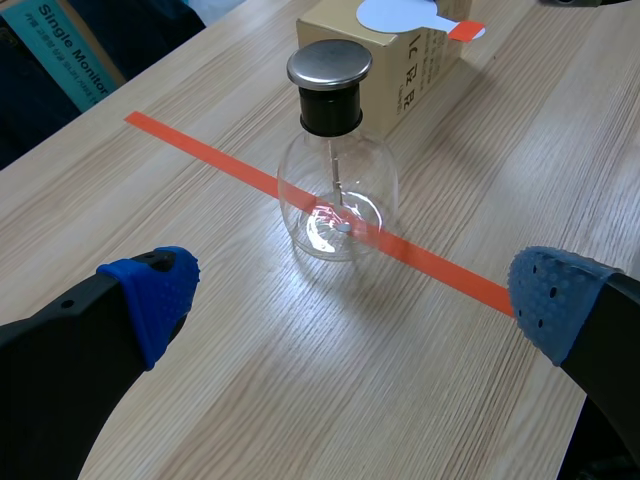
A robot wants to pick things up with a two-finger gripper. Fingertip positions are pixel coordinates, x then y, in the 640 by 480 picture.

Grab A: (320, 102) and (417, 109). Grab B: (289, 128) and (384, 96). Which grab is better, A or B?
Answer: B

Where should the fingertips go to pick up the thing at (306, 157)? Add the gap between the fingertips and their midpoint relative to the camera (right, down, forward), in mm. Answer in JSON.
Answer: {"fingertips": [[284, 109], [381, 111]], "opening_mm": 61, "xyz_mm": [5, -86, 246]}

